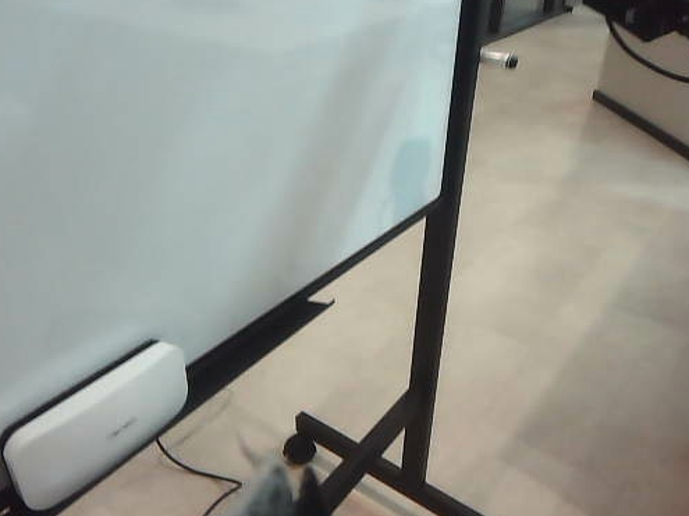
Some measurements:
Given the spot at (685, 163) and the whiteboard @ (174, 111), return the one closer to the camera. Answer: The whiteboard @ (174, 111) is closer to the camera.
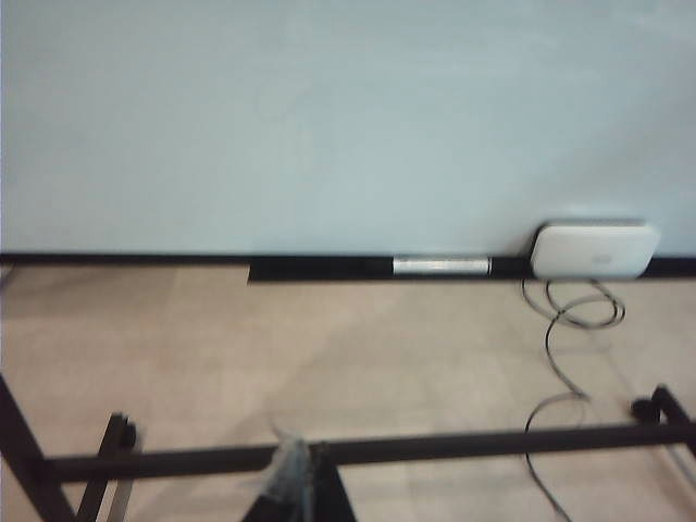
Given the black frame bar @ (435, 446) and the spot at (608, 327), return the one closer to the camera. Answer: The black frame bar @ (435, 446) is closer to the camera.
